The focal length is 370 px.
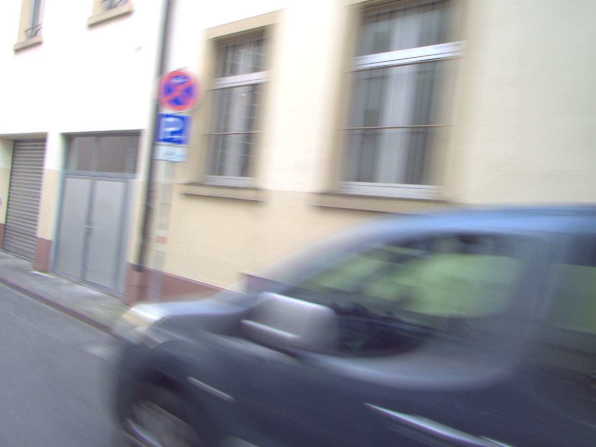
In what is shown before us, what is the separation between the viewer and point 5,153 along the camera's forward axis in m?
9.77

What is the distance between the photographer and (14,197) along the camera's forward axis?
9.87 m

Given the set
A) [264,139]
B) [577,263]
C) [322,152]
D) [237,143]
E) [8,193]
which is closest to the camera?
[577,263]

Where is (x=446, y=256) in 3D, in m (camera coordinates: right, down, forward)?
(0.56, 0.12, 1.37)

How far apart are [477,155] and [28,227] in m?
10.2

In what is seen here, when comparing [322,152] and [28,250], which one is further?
[28,250]

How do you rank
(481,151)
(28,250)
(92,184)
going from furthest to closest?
(28,250) → (92,184) → (481,151)

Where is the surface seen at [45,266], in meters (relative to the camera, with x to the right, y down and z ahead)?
(-5.25, 0.86, 7.68)

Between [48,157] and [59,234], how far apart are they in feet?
5.27

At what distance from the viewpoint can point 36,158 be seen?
9168 millimetres

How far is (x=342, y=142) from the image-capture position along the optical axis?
4176mm

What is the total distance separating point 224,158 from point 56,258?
4.90 m

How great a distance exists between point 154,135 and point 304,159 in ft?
8.61

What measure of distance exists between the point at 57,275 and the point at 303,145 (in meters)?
6.20

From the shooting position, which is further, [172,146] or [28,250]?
[28,250]

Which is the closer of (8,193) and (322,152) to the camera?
(322,152)

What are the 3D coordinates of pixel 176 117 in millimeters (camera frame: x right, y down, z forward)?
(-1712, -1443, 5257)

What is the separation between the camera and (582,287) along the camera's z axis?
1141mm

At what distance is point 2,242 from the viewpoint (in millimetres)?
9828

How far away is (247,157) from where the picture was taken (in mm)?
5089

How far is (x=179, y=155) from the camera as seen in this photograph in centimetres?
518

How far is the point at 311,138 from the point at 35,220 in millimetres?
7972

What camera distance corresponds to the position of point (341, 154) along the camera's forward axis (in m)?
4.17
